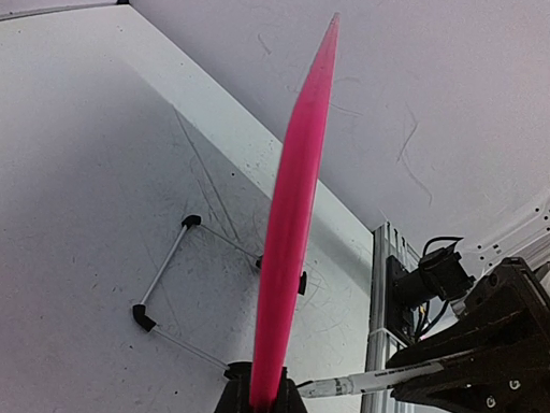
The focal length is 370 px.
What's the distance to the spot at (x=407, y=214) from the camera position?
75.3 centimeters

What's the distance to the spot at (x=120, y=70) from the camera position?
48.6 centimeters

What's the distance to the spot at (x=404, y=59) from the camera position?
60.9 centimeters

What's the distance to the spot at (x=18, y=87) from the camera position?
33.2 centimeters

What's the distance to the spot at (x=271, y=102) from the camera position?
70.8 centimeters

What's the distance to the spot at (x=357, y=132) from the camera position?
69.6 centimeters

